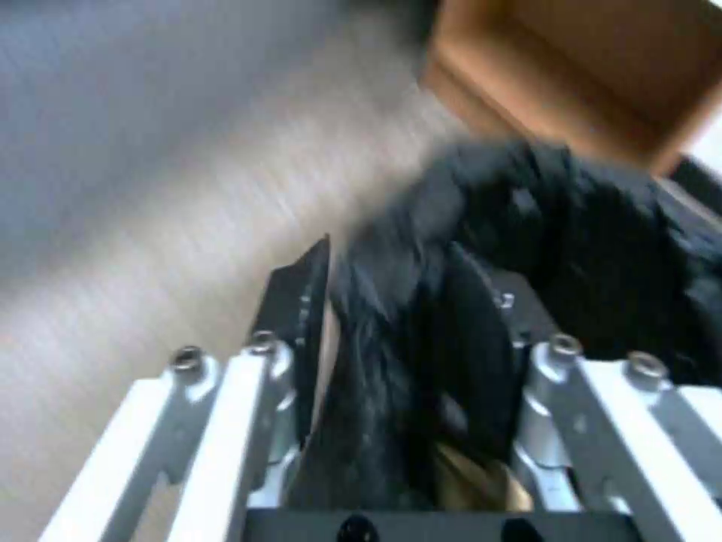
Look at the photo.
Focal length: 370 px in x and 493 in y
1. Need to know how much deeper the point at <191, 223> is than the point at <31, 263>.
around 12.4 centimetres
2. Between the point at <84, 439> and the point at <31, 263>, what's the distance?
around 14.1 centimetres
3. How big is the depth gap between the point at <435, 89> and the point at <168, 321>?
around 31.3 centimetres
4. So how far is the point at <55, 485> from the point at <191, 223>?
around 25.1 centimetres
